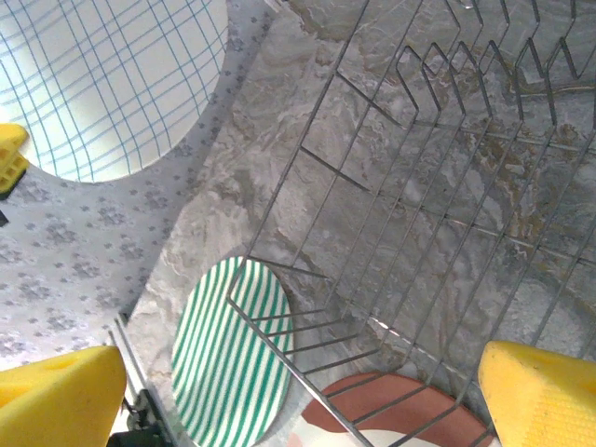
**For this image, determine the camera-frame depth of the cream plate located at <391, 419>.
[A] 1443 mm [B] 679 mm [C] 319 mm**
C

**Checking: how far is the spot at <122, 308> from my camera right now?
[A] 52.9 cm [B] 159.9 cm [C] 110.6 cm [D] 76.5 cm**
D

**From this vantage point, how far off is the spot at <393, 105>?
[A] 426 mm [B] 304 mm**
A

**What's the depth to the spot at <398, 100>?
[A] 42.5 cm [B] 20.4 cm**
A

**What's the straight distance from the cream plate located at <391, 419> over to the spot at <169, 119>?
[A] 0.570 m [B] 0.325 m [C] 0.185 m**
B

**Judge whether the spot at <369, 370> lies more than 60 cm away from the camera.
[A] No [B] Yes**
A

